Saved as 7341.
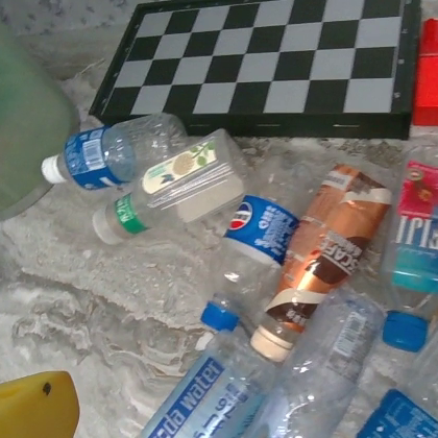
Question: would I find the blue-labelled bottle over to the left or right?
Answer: right

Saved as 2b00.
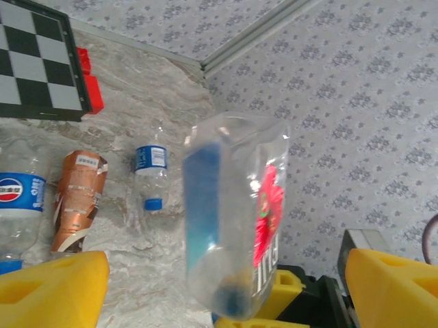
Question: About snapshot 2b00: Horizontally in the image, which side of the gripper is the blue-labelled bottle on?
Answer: left

